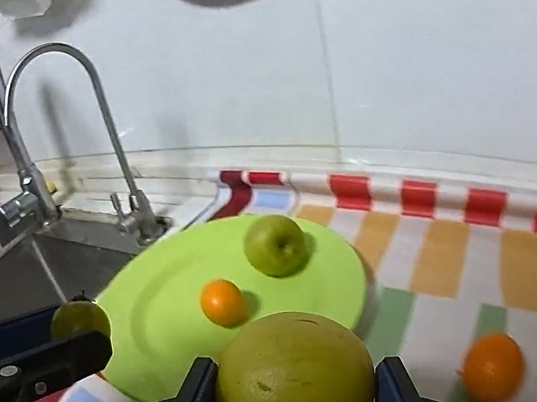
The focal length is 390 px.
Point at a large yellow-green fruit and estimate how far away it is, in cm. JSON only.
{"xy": [296, 383], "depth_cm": 10.2}
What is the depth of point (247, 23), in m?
0.347
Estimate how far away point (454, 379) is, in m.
0.225
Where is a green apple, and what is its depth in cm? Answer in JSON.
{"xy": [275, 239], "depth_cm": 30.6}
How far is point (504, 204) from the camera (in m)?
0.325
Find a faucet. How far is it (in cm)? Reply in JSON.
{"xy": [140, 222], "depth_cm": 43.9}
